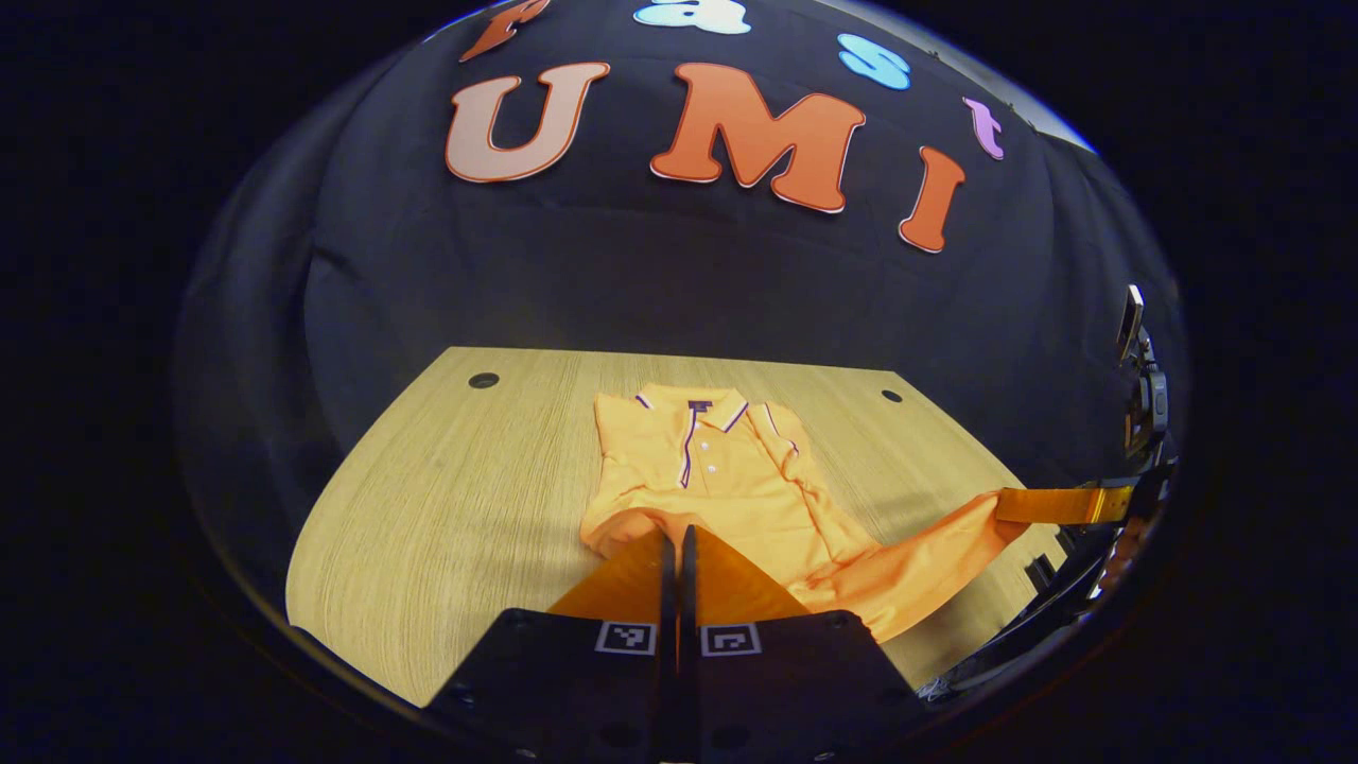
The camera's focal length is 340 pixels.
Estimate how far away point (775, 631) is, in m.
0.063
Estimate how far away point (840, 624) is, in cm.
6.1
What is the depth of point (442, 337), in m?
0.596
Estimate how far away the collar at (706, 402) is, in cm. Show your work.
Real size ~ 15.3 cm
Opposite edges: (652, 384), (741, 414)
Size in pixels = sqrt((741 - 652)**2 + (414 - 384)**2) = 94 px
Distance = focal length * real size / size in pixels = 340 * 15.3 / 94 = 55.3 cm
